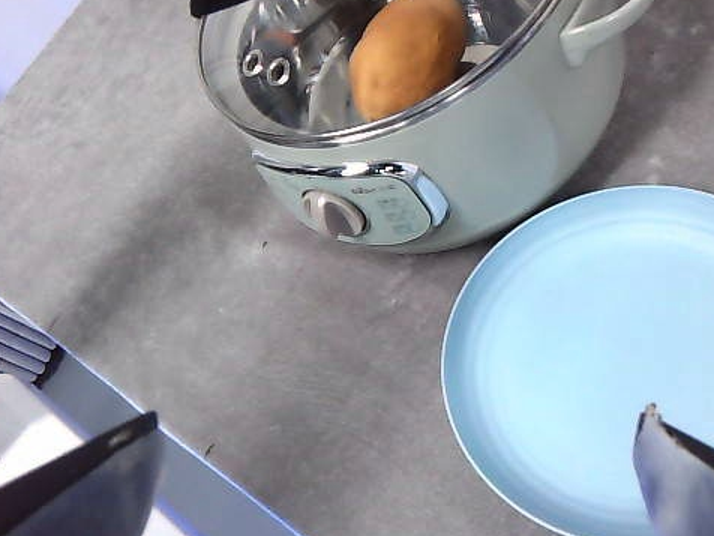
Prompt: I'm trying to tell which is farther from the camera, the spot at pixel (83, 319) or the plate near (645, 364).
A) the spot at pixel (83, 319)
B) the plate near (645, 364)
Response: A) the spot at pixel (83, 319)

